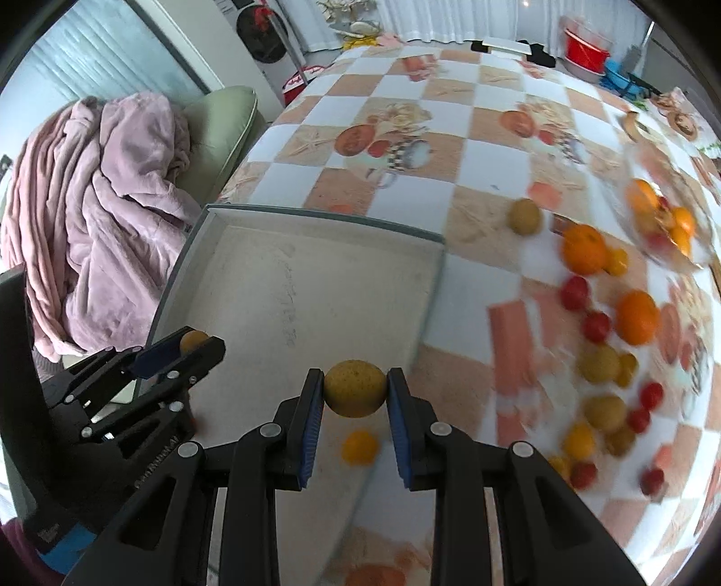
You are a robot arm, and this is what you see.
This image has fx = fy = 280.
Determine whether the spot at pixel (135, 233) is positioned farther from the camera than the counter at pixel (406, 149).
Yes.
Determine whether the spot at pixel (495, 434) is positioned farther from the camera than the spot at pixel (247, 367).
No.
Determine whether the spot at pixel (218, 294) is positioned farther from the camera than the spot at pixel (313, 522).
Yes.
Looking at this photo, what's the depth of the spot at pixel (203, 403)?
About 7.8 inches.
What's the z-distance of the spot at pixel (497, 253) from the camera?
About 6.8 inches.
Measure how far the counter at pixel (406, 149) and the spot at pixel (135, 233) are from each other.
About 20.0 inches.
